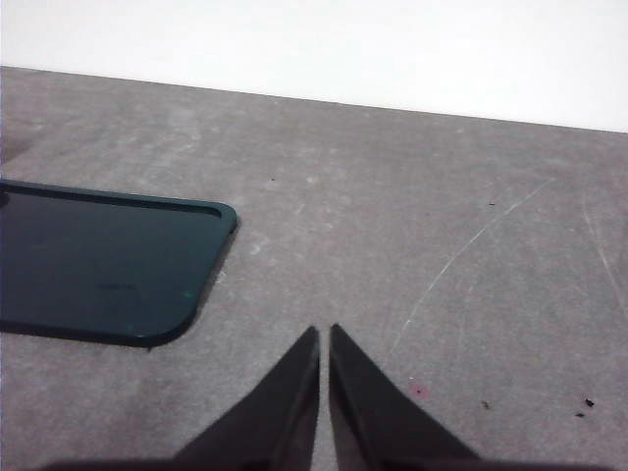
Relative to the camera, the plate near (99, 266) sits at a depth of 315 millimetres.
In this image, the depth of the spot at (190, 345) is roughly 266 millimetres.
The spot at (465, 206) appears at a camera distance of 444 millimetres.
